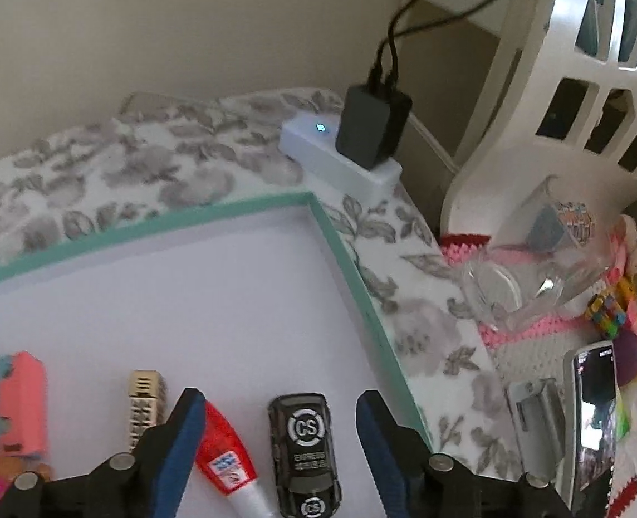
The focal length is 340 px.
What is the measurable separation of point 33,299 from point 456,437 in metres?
0.317

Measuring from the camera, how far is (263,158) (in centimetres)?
31.8

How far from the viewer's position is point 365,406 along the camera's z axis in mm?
98

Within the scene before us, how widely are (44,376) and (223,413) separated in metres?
0.125

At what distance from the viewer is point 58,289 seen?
0.656 ft

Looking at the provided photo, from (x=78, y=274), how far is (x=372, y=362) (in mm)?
220

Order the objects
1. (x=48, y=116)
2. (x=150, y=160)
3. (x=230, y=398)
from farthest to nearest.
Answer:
1. (x=48, y=116)
2. (x=150, y=160)
3. (x=230, y=398)

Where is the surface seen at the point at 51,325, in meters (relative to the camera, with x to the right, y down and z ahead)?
(-0.186, 0.041, 0.184)

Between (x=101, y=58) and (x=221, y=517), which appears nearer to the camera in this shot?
(x=221, y=517)

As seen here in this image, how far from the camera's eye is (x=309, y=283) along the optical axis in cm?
23.6

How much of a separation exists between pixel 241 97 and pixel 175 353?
329mm

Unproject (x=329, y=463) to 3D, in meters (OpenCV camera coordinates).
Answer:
(0.008, 0.098, 0.144)

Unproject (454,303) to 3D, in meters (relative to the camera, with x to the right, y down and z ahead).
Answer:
(0.105, 0.032, 0.249)

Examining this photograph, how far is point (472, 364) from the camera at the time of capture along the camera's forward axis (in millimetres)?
220

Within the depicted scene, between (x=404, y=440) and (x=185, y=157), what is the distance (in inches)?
12.15

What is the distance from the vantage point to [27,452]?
0.381 feet

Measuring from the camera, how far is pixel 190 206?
0.877 feet

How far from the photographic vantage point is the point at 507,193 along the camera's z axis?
0.936ft

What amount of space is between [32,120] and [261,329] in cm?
43.7

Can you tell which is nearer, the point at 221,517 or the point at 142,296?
the point at 221,517

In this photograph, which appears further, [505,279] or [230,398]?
[505,279]

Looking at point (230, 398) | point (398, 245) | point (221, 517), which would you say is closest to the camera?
point (221, 517)

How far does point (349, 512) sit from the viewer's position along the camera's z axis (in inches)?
5.94
